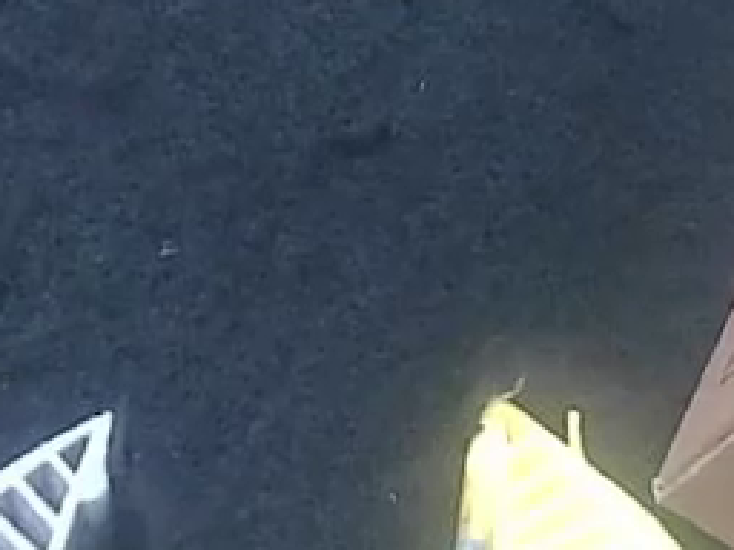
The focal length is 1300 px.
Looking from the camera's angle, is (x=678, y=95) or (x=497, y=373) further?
(x=678, y=95)

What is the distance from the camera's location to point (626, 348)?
0.765 feet

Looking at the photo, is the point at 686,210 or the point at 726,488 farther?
the point at 686,210

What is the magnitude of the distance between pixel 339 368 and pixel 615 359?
4.9 centimetres

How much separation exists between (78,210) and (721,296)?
0.117 metres

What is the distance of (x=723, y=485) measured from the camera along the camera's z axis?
0.665 feet

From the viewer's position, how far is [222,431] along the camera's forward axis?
207 mm

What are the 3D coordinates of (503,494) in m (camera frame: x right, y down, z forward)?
(0.013, 0.020, 0.122)

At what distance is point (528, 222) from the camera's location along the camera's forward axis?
0.244 meters

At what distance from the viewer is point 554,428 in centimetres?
22.1

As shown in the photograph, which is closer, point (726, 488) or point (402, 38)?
point (726, 488)

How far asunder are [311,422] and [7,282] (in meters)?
0.056

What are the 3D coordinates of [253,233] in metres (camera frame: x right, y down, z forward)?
(-0.020, -0.007, 0.229)

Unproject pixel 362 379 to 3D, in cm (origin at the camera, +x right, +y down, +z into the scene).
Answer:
(-0.1, 1.8, 21.8)

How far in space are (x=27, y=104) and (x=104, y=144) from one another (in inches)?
0.64

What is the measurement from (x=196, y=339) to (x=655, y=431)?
7.9 centimetres

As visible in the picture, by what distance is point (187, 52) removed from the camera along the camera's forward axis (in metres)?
0.249

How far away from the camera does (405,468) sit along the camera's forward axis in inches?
8.29

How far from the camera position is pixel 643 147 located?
10.23 inches

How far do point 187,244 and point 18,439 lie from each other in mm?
47

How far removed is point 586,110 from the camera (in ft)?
0.860
